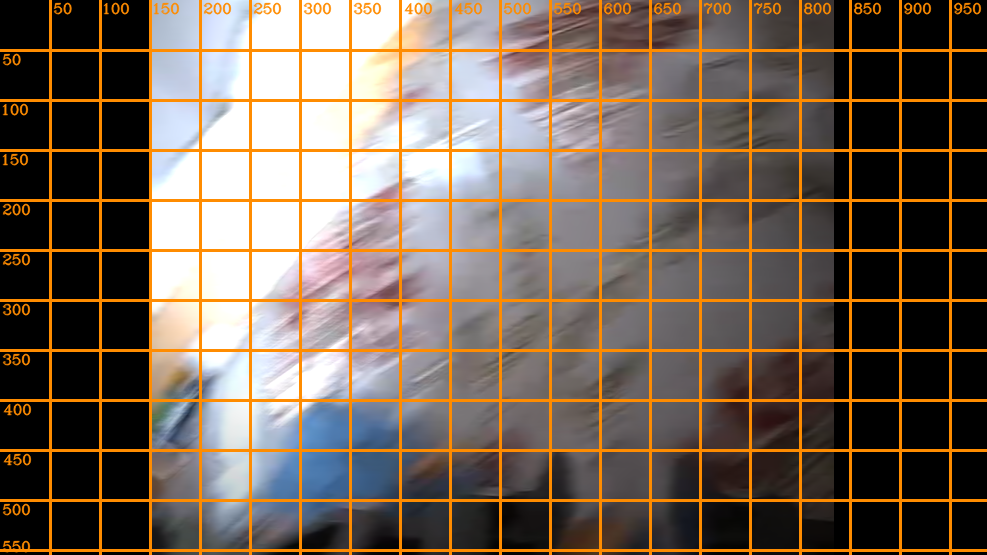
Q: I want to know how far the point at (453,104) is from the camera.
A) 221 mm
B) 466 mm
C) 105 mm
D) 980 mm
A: B
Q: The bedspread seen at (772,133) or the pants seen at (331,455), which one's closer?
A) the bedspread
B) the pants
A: A
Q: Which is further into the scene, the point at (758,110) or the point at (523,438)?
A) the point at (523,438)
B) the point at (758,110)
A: A
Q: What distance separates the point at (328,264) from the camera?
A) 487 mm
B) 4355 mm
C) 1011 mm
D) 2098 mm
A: A
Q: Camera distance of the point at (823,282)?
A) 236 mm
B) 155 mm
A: A
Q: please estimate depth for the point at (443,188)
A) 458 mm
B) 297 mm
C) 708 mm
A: A
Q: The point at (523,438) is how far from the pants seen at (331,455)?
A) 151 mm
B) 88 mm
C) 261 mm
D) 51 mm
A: A
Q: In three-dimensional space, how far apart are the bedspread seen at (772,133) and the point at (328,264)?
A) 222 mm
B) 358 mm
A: B
